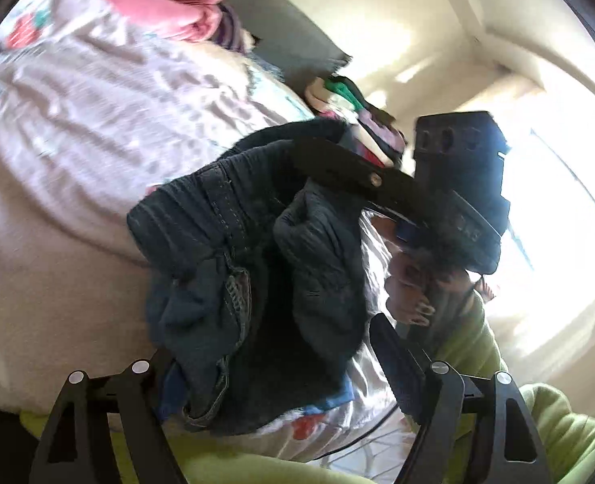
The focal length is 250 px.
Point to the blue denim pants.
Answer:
[253,277]

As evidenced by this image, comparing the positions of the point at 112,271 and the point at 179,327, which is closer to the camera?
the point at 179,327

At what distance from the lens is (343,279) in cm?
10.1

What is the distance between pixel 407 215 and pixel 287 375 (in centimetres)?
9.2

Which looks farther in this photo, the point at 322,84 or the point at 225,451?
the point at 322,84

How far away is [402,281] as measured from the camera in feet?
0.545

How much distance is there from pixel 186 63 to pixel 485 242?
615 millimetres

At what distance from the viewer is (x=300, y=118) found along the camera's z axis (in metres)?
1.102

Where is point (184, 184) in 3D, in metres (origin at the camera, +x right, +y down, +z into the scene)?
(-0.050, -0.026, 0.099)

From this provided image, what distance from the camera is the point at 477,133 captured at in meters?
0.124

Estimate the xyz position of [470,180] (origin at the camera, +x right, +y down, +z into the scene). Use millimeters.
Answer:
(117, -43, 135)

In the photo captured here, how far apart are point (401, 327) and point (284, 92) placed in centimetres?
154.3

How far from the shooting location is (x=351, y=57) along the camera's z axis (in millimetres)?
1758

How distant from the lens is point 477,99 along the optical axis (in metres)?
1.746

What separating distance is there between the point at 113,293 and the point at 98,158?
0.433 feet

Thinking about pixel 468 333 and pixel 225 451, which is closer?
pixel 225 451

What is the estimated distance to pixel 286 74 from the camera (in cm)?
171.2

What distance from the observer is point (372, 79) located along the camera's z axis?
2090 millimetres
